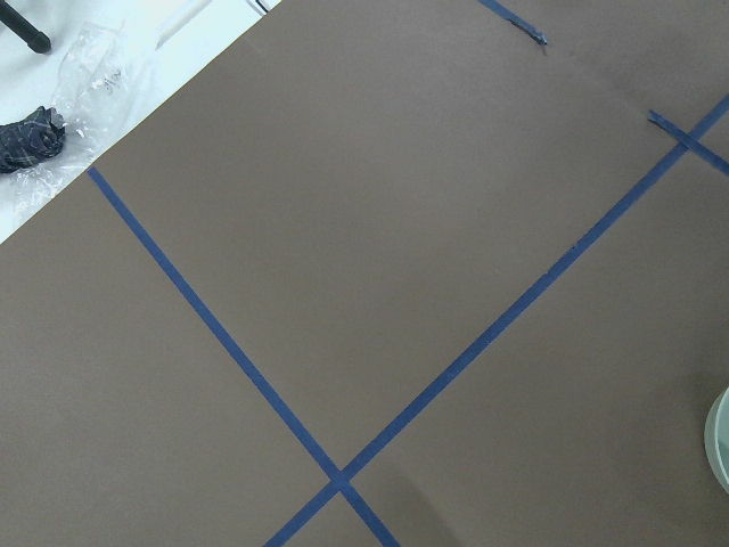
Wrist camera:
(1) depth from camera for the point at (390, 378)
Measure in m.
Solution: 0.431 m.
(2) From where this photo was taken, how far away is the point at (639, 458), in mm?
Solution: 384 mm.
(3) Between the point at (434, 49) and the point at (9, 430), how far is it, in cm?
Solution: 53.0 cm.
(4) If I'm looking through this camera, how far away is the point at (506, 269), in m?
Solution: 0.442 m.
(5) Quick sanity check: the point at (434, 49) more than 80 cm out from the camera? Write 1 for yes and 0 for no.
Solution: 0
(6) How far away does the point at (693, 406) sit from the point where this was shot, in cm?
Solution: 38.8 cm.
